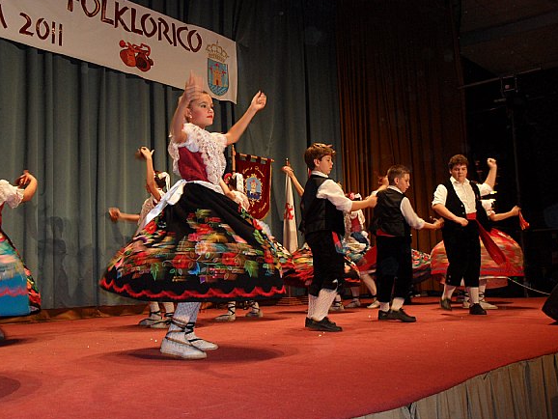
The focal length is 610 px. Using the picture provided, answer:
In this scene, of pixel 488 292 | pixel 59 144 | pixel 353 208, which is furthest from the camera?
pixel 488 292

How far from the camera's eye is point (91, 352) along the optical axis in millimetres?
3093

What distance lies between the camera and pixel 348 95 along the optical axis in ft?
31.1

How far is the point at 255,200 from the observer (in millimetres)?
7883

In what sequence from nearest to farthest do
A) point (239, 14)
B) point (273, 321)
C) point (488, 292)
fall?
point (273, 321)
point (239, 14)
point (488, 292)

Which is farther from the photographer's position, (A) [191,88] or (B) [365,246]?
(B) [365,246]

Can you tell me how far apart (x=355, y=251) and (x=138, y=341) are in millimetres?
3699

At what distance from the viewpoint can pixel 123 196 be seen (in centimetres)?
647

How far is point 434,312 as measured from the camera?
18.0ft

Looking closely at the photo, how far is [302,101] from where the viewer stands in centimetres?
888

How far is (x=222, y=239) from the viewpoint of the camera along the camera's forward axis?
8.95 ft

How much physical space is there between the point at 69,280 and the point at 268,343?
3.21m

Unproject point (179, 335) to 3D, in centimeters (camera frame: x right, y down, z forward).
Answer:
(-48, 60, 289)

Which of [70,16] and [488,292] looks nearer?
[70,16]

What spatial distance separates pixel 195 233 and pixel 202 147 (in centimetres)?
49

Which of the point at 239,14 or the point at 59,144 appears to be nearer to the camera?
the point at 59,144

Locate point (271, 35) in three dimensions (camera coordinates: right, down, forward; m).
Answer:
(-0.10, -2.46, 8.58)

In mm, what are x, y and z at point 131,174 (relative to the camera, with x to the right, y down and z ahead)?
(-1599, -383, 6624)

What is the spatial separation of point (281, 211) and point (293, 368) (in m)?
5.95

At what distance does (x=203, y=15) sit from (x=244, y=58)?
2.69ft

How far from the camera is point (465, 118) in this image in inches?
397

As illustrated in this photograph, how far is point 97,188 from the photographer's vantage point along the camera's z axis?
634 centimetres

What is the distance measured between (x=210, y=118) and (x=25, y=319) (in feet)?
11.0
